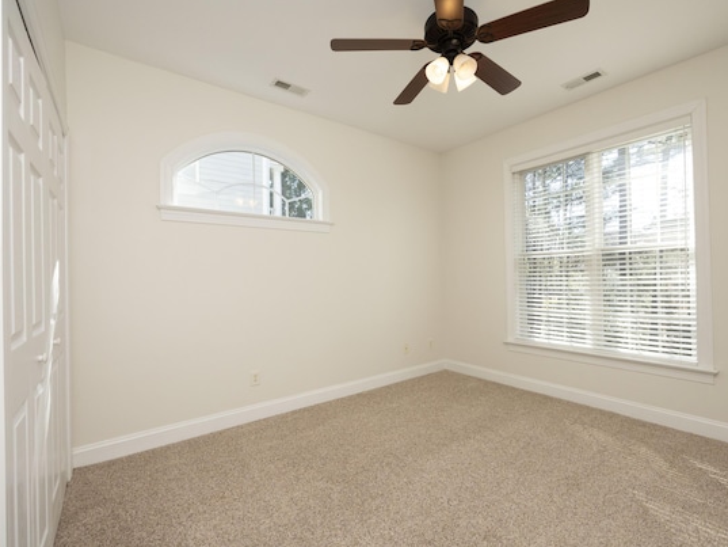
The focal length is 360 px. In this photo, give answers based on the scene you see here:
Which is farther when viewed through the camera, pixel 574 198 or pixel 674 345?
pixel 574 198

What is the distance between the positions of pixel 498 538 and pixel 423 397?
1.94 m

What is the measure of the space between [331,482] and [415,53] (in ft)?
9.40

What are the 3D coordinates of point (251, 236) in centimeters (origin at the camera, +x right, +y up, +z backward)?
(-96, 32, -319)

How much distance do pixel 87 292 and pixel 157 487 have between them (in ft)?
4.37

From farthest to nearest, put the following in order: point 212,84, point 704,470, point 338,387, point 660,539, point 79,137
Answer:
point 338,387 > point 212,84 > point 79,137 > point 704,470 > point 660,539

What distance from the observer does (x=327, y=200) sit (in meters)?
3.66

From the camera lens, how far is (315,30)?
7.75ft

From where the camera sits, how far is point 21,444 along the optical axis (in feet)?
3.97

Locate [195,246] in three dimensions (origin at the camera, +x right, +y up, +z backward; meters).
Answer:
(-1.31, 0.21, -2.92)

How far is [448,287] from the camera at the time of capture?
4566 millimetres

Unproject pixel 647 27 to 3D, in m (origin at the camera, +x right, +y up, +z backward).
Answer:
(1.84, 1.59, -2.24)

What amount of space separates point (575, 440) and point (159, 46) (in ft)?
13.1

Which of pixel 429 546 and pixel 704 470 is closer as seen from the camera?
pixel 429 546

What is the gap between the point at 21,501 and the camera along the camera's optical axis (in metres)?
1.18

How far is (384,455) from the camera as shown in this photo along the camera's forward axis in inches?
96.1

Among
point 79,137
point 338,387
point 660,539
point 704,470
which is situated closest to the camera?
point 660,539

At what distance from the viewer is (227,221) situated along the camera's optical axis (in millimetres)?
3058

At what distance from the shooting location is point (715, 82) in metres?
2.47

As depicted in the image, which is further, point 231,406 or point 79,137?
point 231,406

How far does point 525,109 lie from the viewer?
3.38 meters

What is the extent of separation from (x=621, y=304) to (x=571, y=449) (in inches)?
54.3

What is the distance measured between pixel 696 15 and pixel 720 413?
267 cm
